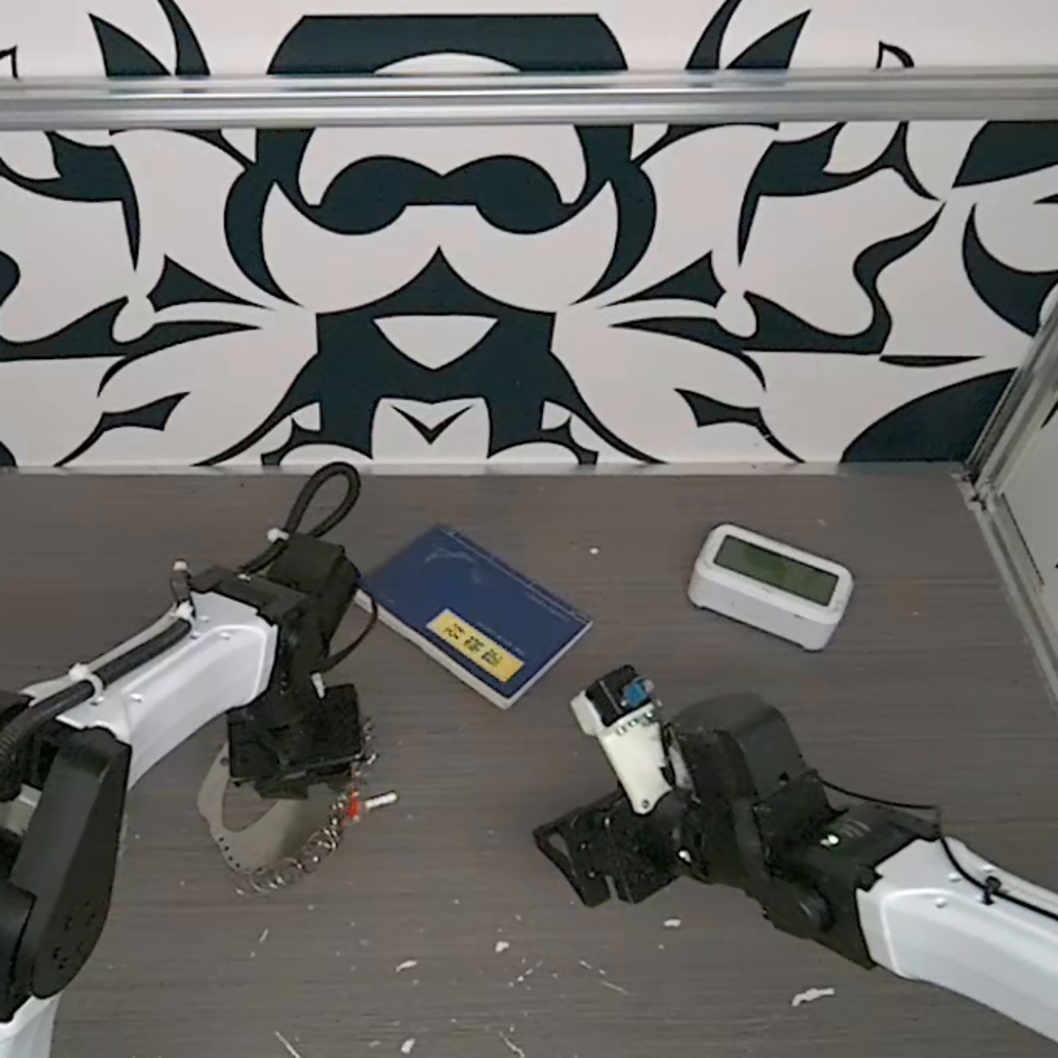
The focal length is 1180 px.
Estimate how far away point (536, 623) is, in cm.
110.1
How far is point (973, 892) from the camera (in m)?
0.574
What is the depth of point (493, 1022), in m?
0.875
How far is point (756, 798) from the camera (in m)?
0.678
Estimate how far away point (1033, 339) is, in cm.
114.9
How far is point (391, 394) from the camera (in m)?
1.210
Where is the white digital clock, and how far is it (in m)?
(800, 596), 1.070 m
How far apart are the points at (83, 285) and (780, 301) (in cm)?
66.1
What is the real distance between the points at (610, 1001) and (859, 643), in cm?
42.6
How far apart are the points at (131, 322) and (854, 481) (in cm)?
76.7
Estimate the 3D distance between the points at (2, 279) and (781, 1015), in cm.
91.4
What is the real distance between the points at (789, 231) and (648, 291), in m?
0.133
